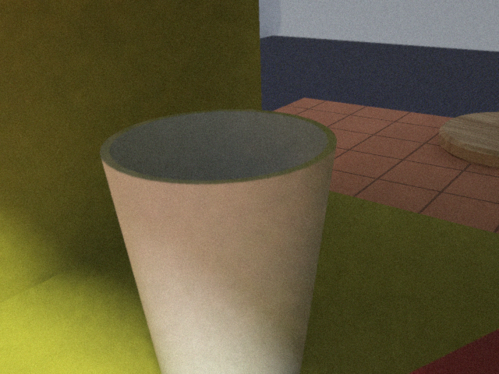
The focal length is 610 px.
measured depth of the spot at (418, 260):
308 millimetres
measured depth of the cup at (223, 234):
177 millimetres
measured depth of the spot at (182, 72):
345 millimetres
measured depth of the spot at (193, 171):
242 millimetres
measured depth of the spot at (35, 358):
246 millimetres
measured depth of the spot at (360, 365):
235 millimetres
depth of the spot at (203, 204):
172 millimetres
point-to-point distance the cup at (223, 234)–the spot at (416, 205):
234 millimetres
